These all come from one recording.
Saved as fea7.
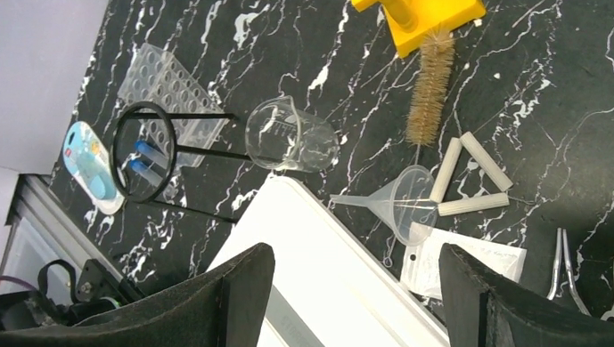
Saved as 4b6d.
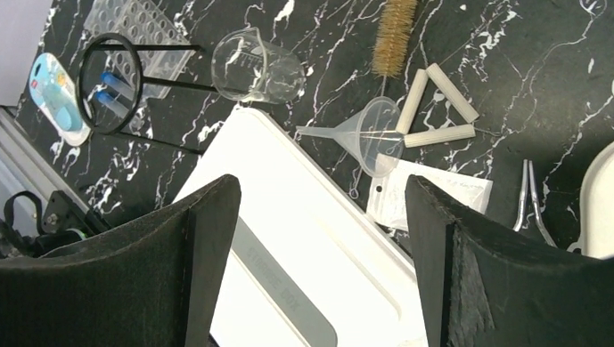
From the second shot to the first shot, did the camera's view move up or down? Up
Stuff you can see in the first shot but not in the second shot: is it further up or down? Up
